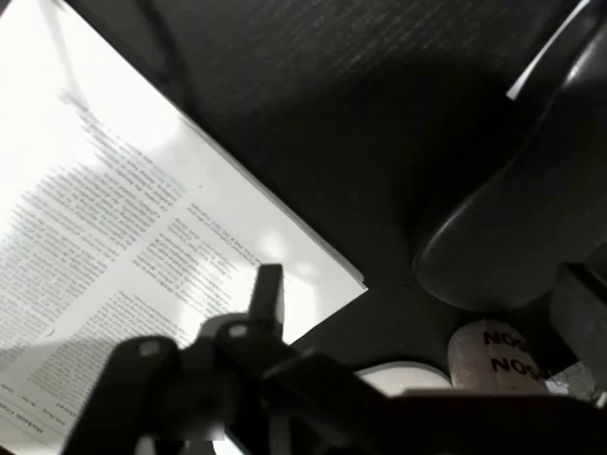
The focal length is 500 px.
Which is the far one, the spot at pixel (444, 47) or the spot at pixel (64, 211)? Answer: The spot at pixel (64, 211) is further away.
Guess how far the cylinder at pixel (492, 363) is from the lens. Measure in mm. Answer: Approximately 268 mm.
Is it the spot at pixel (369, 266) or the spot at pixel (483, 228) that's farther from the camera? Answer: The spot at pixel (369, 266) is farther.
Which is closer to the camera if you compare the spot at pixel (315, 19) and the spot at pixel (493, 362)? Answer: The spot at pixel (315, 19) is closest.
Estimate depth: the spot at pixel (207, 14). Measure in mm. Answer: Approximately 229 mm.
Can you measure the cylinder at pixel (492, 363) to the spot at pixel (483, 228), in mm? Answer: Close to 86 mm.
